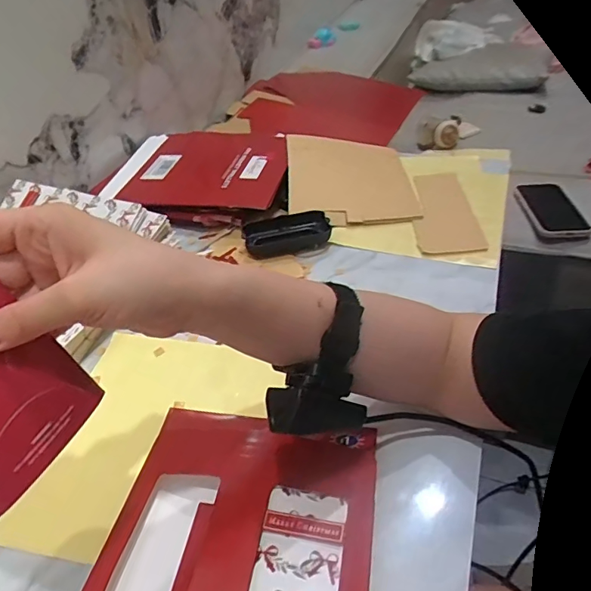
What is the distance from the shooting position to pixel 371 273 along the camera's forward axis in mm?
579

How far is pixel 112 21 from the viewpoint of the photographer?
73.1 centimetres

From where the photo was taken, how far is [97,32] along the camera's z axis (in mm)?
701

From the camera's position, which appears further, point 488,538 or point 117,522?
point 488,538

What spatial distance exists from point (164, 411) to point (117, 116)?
529 mm

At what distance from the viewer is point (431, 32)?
1.756m

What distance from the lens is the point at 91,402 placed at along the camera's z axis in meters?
0.285

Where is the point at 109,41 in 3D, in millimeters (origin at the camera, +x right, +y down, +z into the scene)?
(-281, -383, 725)

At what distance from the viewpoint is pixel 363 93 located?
1131 millimetres

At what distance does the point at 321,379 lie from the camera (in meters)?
0.313

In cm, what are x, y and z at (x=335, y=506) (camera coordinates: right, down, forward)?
(2.9, 15.5, 35.6)

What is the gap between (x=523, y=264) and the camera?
68.1 centimetres

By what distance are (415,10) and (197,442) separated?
89.62 inches

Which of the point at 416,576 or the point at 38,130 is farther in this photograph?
the point at 38,130

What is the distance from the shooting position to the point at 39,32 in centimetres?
61.5

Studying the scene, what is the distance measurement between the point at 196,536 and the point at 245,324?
19.1cm

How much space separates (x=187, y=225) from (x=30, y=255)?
0.424 m

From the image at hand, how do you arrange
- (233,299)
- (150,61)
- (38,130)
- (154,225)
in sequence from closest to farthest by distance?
(233,299) < (154,225) < (38,130) < (150,61)

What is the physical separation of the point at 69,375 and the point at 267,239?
0.370 meters

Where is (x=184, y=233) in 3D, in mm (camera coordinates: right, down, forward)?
(-155, -87, 674)

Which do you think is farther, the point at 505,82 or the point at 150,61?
the point at 505,82

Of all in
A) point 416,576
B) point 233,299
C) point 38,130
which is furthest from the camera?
point 38,130

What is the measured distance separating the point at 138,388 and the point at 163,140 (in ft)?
1.734
